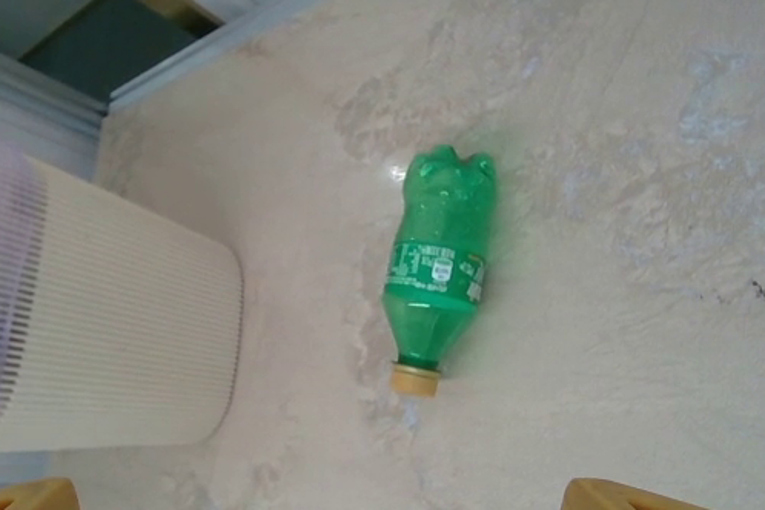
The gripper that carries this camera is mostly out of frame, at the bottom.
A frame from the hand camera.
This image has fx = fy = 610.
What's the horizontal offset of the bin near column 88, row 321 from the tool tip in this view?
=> Left 0.176 m.
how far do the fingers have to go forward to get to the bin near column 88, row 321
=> 0.325 m.
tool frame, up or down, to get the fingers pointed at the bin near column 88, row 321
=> Down.
